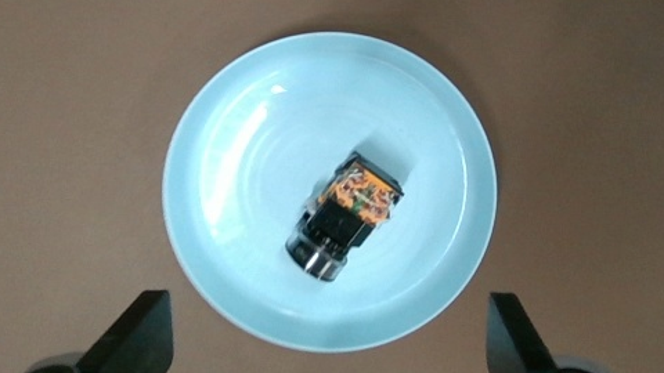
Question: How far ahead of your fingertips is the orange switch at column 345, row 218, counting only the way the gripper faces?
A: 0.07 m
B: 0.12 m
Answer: B

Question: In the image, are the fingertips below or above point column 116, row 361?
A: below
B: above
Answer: B

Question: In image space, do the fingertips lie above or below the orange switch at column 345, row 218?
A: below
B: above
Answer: A

